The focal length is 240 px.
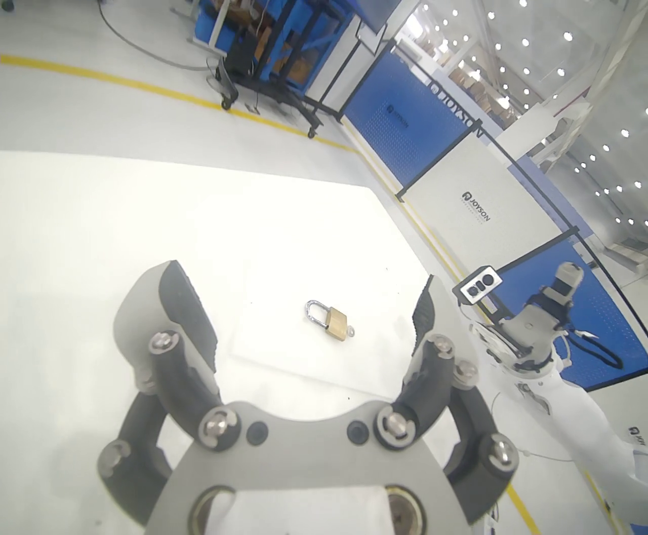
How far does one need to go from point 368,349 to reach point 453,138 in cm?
309.8

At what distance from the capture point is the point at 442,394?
2.66 inches

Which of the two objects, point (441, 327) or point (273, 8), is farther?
point (273, 8)

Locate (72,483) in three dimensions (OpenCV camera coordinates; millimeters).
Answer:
(-166, 149, 144)

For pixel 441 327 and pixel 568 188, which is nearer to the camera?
pixel 441 327

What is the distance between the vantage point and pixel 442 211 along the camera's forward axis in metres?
2.88

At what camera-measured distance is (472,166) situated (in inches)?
101.33

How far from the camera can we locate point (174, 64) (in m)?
1.79

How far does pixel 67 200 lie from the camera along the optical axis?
0.754 feet

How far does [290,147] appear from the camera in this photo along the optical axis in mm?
2178

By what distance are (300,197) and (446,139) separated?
116.15 inches

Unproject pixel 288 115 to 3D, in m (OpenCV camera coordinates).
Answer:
(-0.278, -1.622, 2.551)

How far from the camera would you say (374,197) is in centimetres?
78.6

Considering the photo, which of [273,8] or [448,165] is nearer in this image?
[273,8]

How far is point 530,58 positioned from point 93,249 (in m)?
6.26

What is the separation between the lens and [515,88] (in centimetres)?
407.0

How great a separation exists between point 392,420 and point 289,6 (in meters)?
2.56

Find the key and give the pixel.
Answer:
(351, 331)
